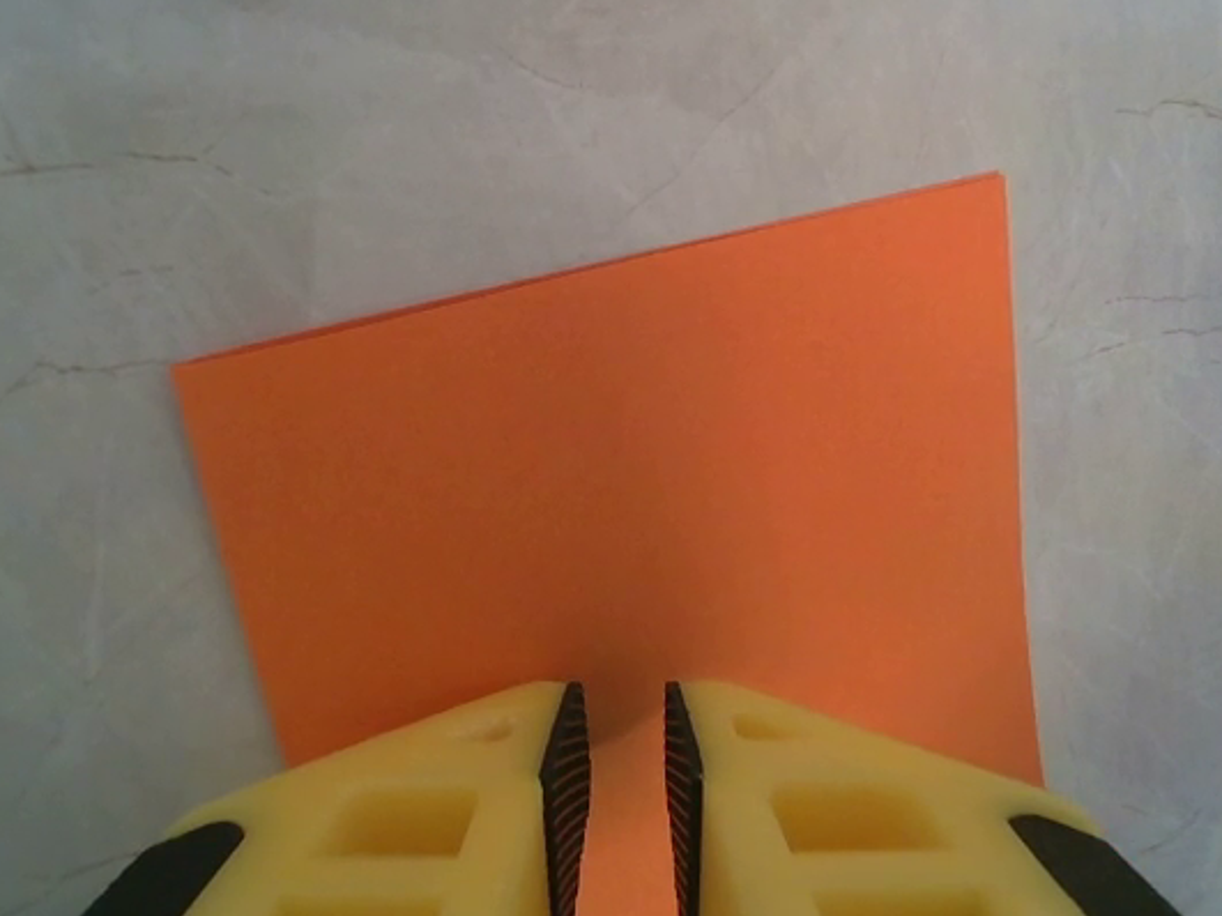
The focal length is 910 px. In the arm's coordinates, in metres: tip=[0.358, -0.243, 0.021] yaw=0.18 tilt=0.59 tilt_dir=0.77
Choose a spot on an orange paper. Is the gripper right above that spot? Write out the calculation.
Orange paper: pixel (721, 456)
Where the gripper would land: (610, 718)
Offset right in the picture ≈ 0.012 m
Offset up in the picture ≈ 0.027 m
Picture right, in the arm's axes = (cos(yaw), sin(yaw)) = (cos(0.18), sin(0.18)) = (0.984, 0.179)
Picture up, in the arm's axes = (-sin(yaw), cos(yaw)) = (-0.179, 0.984)
Move = offset right × picture right + offset up × picture up = 0.012 × (0.984, 0.179) + 0.027 × (-0.179, 0.984) = (0.007, 0.029) m
Goal = tip + move = (0.358, -0.243) + (0.007, 0.029) = (0.365, -0.214) m
Distance to move = √(0.007² + 0.029²) = 0.030 m
Lined up (within 0.02 m)? 0.030 ≥ 0.02, so no
